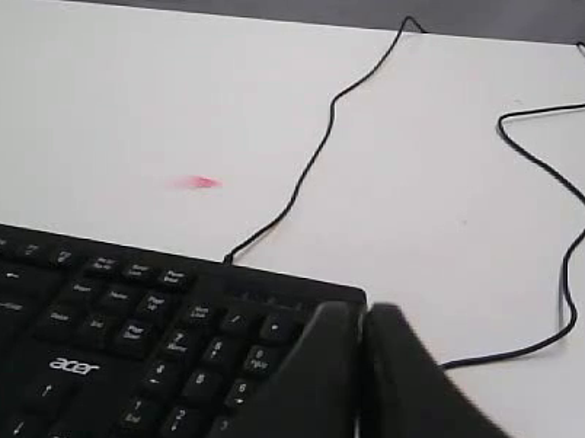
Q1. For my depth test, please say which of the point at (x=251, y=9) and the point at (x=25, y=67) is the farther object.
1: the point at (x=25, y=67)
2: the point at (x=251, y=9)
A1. 2

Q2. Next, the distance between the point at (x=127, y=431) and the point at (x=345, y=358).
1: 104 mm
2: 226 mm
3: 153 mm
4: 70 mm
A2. 2

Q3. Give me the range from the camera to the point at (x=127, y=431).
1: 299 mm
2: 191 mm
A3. 1

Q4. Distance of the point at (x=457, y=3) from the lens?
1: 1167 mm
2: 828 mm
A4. 1

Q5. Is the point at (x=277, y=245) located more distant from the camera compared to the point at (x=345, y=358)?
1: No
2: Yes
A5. 2

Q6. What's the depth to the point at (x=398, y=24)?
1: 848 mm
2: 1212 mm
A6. 2

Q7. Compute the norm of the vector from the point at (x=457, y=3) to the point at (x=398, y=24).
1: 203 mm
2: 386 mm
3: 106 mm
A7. 3

